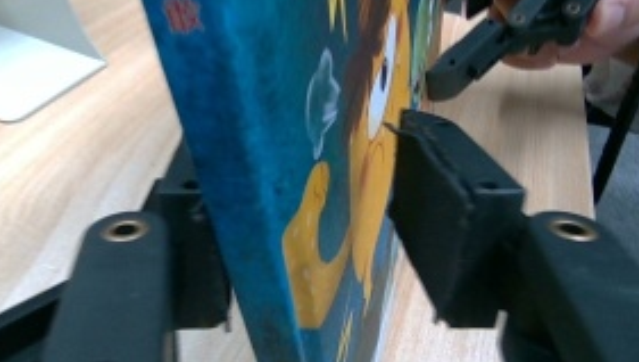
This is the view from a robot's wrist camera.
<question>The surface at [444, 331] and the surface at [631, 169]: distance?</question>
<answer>About 150.0 centimetres.</answer>
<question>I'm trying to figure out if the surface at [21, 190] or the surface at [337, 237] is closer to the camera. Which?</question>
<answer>The surface at [337, 237].</answer>
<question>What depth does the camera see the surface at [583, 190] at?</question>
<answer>About 30.4 centimetres.</answer>
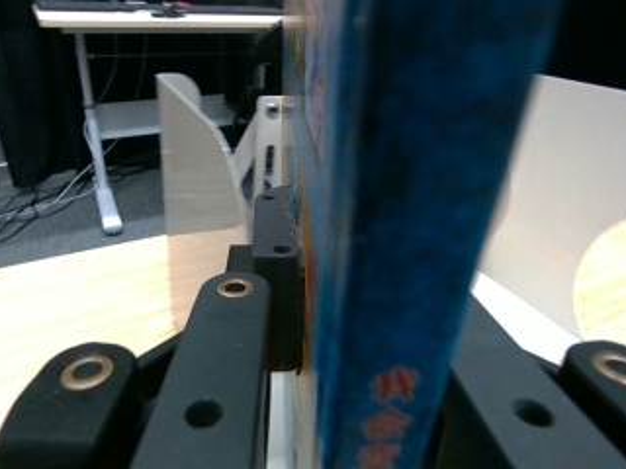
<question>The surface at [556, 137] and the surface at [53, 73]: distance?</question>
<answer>About 199.4 centimetres.</answer>
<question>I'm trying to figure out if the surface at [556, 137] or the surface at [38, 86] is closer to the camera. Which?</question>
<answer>The surface at [556, 137].</answer>
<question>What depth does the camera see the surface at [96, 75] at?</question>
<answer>About 169.8 centimetres.</answer>
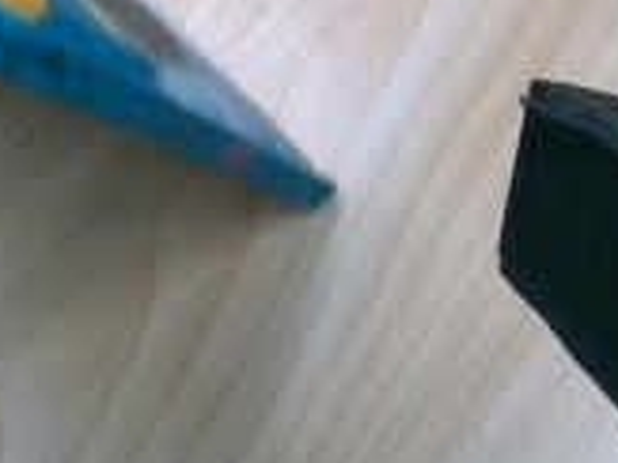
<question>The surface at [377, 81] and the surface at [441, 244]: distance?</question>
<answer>About 5.0 centimetres.</answer>
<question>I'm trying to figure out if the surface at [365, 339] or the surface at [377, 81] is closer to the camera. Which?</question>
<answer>The surface at [365, 339].</answer>
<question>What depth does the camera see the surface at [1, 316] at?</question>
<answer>About 19.2 centimetres.</answer>
